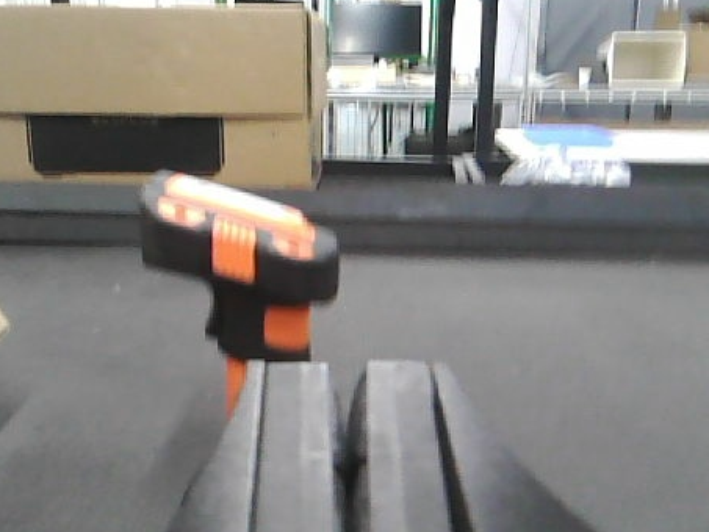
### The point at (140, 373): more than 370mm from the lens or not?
yes

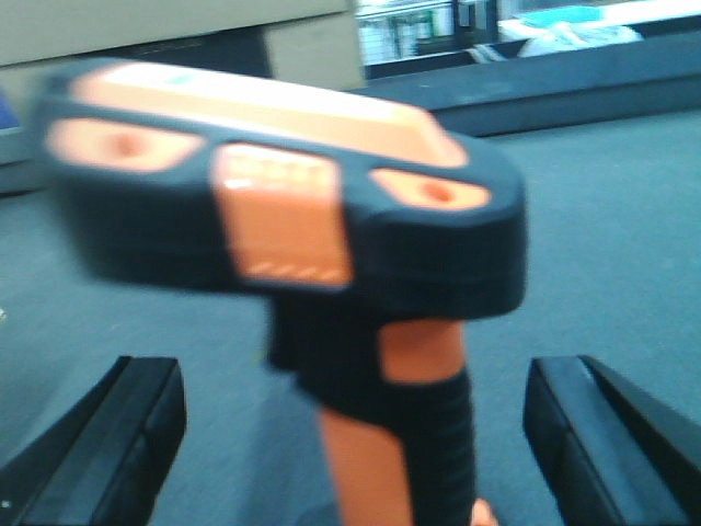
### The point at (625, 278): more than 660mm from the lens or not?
no

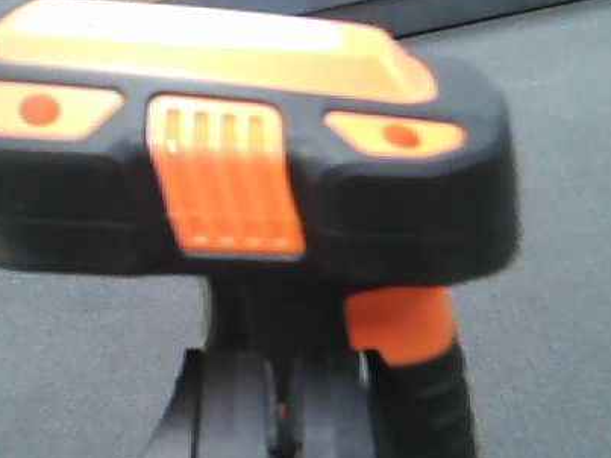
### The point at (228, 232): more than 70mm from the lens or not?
yes

